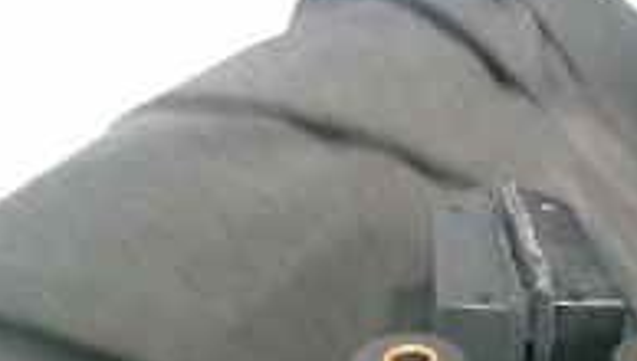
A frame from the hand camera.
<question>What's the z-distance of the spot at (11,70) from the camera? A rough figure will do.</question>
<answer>22cm</answer>
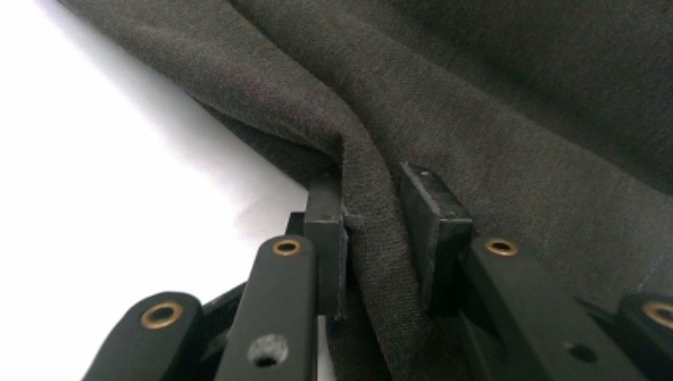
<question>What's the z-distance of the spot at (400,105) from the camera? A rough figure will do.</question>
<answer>11cm</answer>
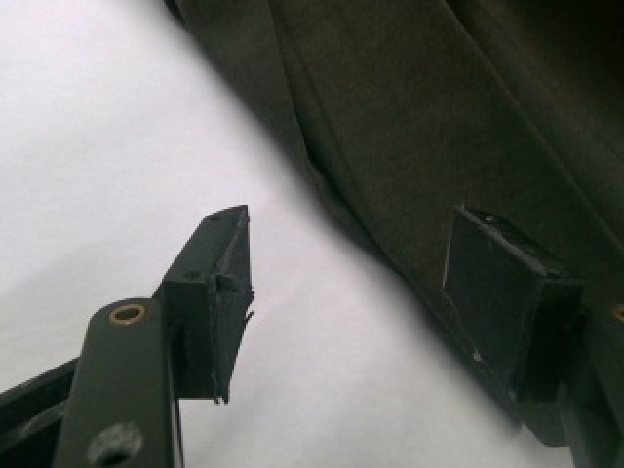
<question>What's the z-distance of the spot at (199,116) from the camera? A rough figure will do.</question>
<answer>19cm</answer>
